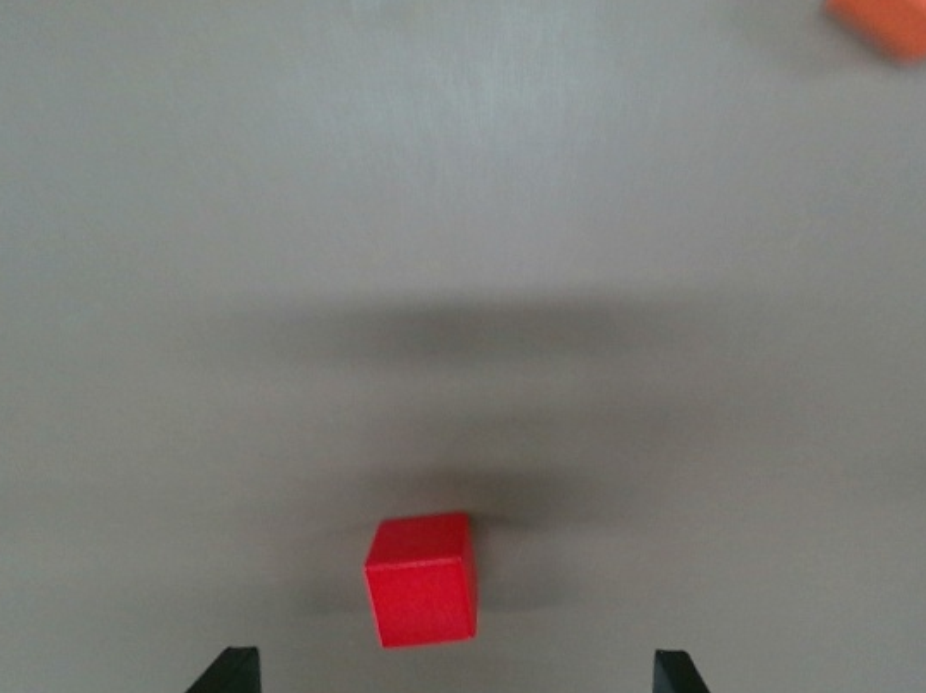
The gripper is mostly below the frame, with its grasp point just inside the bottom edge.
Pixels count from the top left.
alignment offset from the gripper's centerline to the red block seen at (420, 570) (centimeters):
left 2.8, down 2.6
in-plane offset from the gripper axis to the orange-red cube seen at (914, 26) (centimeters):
right 17.1, up 20.4
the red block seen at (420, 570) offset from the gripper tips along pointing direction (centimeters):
15.3
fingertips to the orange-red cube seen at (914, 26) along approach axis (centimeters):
11.2
